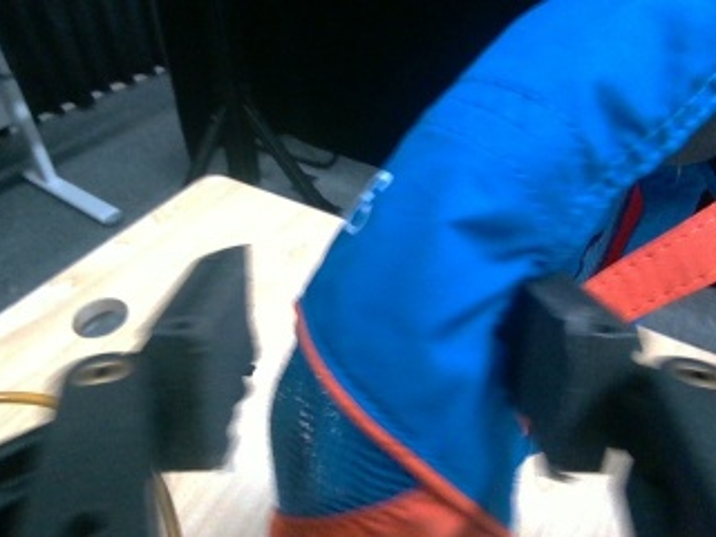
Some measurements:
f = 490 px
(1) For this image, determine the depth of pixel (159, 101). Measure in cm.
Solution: 217.5 cm
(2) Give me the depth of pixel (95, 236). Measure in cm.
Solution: 145.9 cm
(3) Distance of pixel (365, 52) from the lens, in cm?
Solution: 128.3 cm
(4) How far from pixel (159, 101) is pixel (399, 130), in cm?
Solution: 135.5 cm
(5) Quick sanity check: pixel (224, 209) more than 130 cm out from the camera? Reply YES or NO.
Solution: NO
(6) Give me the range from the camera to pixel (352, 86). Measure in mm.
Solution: 1370 mm
